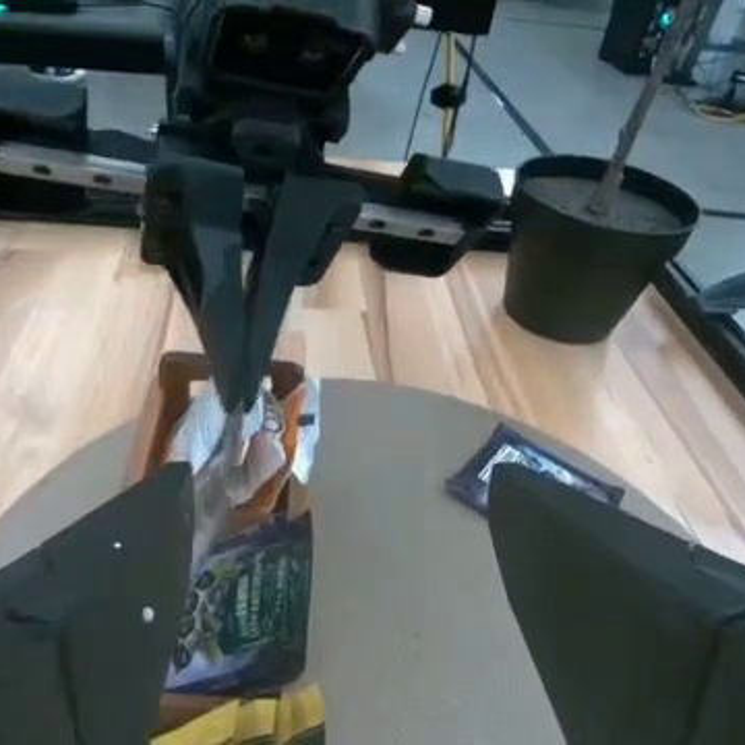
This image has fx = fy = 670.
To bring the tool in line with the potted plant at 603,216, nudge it right.
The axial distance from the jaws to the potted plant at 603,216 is 14.0 inches.
